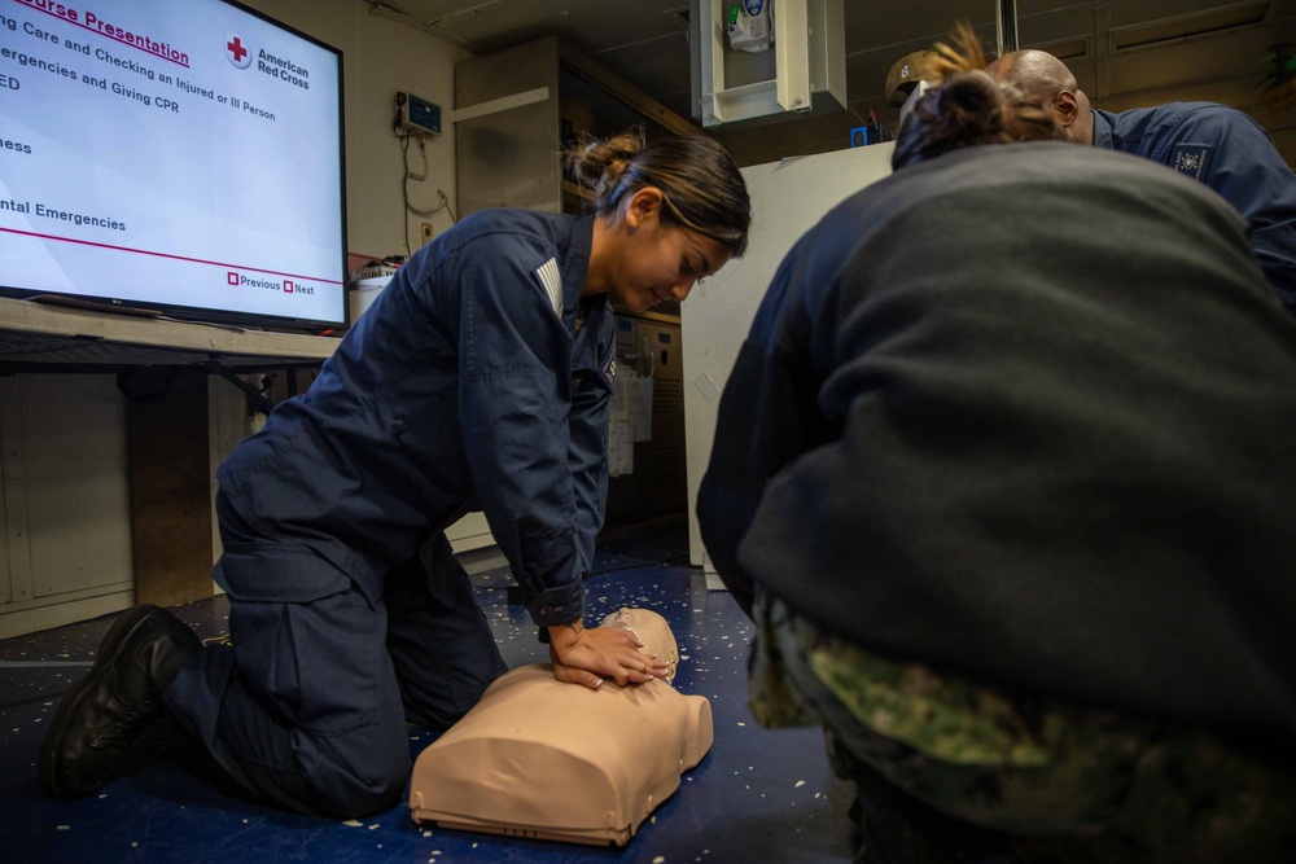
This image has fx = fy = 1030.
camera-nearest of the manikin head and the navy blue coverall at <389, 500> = the navy blue coverall
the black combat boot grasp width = 0.3 feet
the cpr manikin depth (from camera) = 3.7 feet
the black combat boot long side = 0.9 feet
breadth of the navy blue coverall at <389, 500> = 1.5 feet
